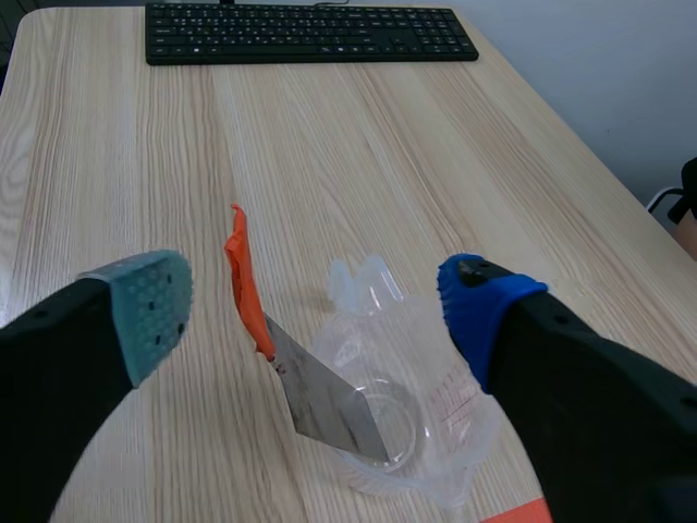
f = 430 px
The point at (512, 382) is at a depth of 9.7cm.
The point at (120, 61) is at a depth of 47.8cm.
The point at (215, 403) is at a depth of 27.1cm.
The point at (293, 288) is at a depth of 33.0cm.
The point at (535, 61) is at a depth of 68.5cm.
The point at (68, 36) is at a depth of 49.5cm.
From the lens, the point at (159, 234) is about 34.4cm away.
